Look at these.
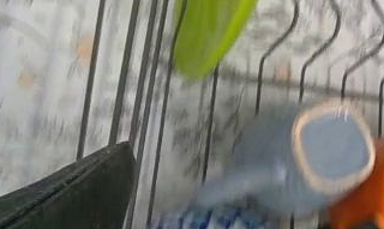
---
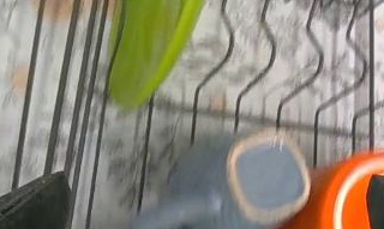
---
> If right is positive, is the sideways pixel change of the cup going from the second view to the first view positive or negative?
positive
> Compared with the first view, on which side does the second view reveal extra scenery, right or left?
right
